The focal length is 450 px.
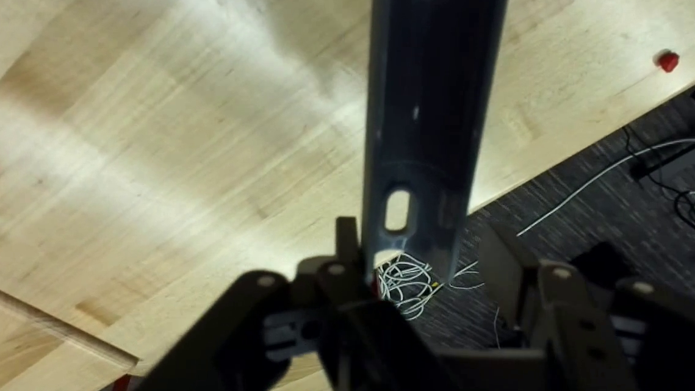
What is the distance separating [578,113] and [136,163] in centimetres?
21.5

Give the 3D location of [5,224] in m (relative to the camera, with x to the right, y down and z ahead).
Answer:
(-0.181, 0.015, 0.235)

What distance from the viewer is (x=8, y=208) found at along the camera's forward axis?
22.9cm

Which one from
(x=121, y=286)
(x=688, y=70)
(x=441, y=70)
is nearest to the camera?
(x=441, y=70)

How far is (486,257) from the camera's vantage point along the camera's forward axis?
0.553 ft

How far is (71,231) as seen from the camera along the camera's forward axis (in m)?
0.240

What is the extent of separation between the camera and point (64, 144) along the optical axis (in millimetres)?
208

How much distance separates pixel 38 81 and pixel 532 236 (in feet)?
5.537

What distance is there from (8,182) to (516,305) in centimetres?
23.7

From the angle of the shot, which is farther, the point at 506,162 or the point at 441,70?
the point at 506,162

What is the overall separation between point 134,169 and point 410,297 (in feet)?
5.831

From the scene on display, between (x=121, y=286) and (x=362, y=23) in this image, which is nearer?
(x=362, y=23)

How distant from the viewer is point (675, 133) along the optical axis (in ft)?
4.428

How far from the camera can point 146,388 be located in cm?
8.1

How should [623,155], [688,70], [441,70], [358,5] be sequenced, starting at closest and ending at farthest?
[441,70] < [358,5] < [688,70] < [623,155]

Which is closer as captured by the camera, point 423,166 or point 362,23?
point 423,166

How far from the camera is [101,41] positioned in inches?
7.14

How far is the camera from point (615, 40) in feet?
0.648

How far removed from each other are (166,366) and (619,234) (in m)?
1.876

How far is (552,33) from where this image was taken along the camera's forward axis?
193 mm

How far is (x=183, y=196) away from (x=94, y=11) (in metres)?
0.092

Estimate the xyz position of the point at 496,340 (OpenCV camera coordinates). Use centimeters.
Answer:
(69.2, 67.4, 207.7)

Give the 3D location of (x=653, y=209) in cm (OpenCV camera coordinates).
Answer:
(107.0, 4.9, 157.6)
